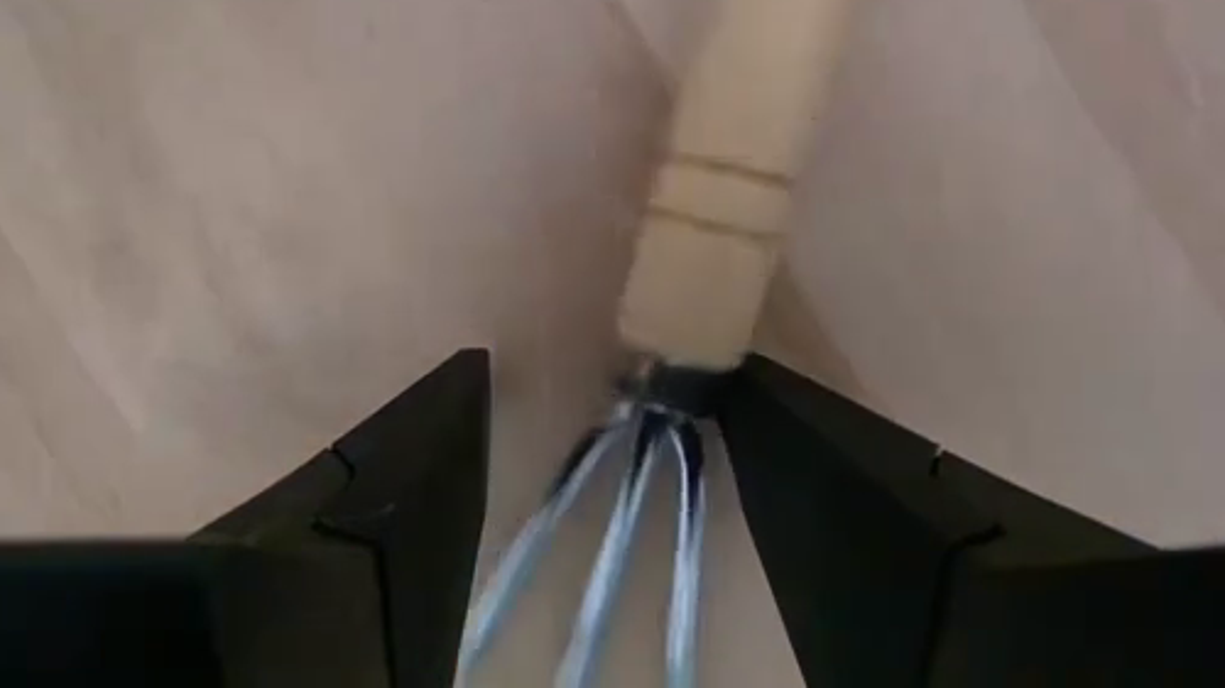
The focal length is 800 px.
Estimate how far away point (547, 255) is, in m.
0.11
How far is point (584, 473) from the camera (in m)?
0.11
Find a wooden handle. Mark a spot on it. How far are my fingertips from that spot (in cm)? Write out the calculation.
Where the fingertips would meet: pixel (616, 393), depth ≈ 11.0 cm
Wooden handle: pixel (758, 77), depth ≈ 9.1 cm
Forward = object depth - fingertip depth = 9.1 - 11.0 = -1.9 cm
Right of the fingertips ≈ 1.4 cm
Down from the fingertips ≈ -3.9 cm
Distance = √(forward² + right² + down²) = √((-1.9)² + 1.4² + (-3.9)²) = 4.6 cm
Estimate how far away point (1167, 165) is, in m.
0.10
